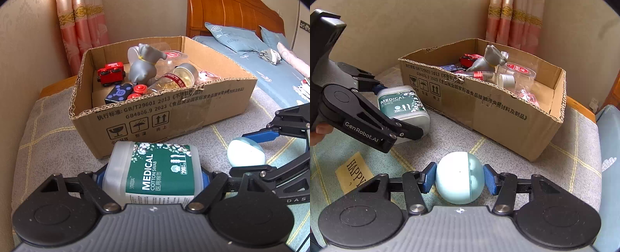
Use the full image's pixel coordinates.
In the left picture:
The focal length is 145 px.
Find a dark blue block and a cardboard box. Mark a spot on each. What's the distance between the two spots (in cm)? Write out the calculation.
Dark blue block: pixel (119, 93), depth ≈ 18.9 cm
Cardboard box: pixel (174, 116), depth ≈ 16.1 cm
Difference in the image plane ≈ 7.8 cm
Depth difference = 18.9 − 16.1 = 2.8 cm
Total distance = √(difference in the image plane² + depth difference²) = √(7.8² + 2.8²) = 8.3 cm
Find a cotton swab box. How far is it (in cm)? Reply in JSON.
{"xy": [153, 170], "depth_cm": 11.5}
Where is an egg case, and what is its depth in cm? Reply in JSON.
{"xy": [246, 153], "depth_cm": 15.0}
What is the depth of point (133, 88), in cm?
19.9
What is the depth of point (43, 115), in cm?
23.0
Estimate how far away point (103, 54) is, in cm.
28.9
